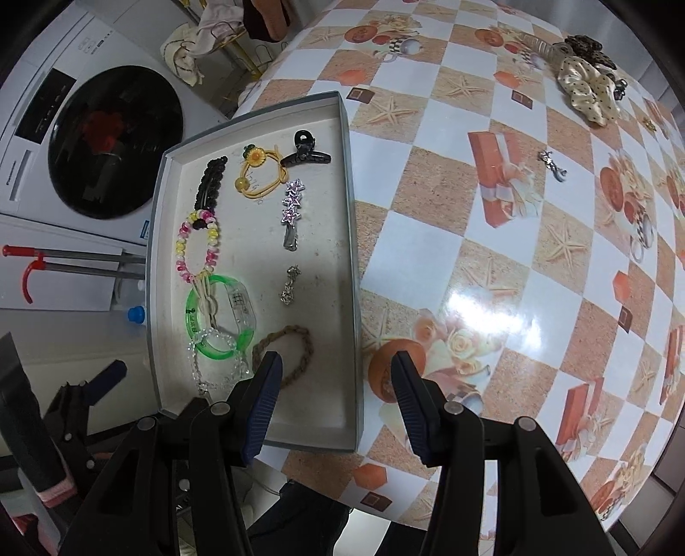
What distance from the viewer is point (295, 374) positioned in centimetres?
21.0

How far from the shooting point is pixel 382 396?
19.6cm

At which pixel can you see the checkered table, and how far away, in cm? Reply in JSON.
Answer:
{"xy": [492, 239], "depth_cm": 17.9}

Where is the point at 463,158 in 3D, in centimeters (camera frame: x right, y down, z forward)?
(11.0, -11.5, 18.6)

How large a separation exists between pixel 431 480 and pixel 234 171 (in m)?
0.349

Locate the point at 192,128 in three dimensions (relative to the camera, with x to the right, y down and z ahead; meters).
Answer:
(-0.522, -0.594, 0.716)

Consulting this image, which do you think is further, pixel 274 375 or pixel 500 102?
pixel 500 102

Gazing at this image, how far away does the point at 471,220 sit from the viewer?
0.604 ft

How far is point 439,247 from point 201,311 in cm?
21.9

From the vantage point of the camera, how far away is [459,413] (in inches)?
2.87

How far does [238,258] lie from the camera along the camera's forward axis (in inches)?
8.90

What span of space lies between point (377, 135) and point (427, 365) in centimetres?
20.2

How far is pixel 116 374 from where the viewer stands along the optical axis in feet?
0.549

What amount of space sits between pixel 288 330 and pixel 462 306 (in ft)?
0.458

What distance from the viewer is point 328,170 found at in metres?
0.210

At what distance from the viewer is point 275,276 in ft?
0.711

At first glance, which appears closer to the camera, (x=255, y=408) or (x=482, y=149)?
(x=255, y=408)

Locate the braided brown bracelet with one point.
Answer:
(287, 350)
